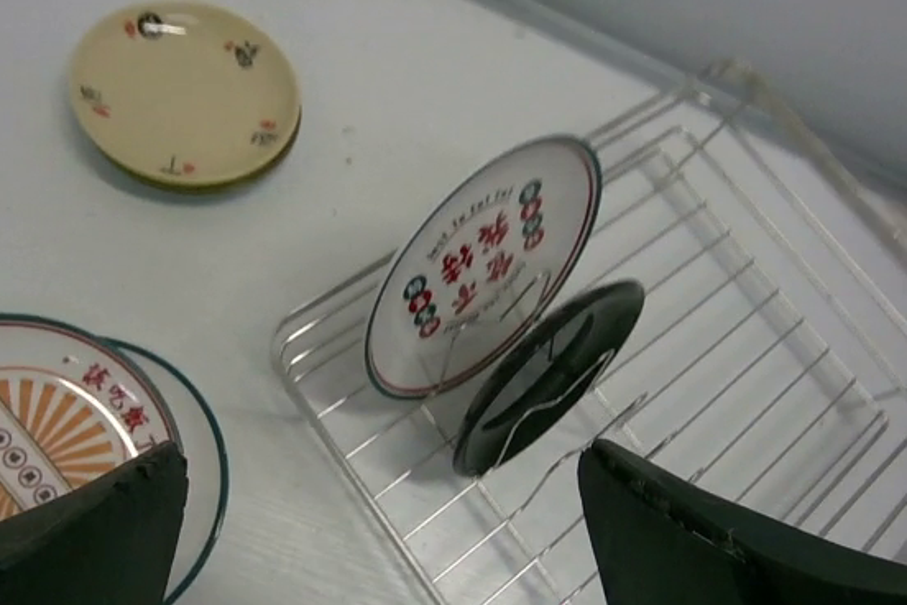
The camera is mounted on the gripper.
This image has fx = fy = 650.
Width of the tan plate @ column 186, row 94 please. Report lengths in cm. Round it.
~15 centimetres
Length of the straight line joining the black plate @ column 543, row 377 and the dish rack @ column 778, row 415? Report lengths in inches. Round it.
~10 inches
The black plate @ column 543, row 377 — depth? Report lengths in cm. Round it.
~34 centimetres
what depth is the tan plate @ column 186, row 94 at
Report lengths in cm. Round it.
~44 centimetres
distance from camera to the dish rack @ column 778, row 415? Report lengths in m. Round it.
~0.48 metres
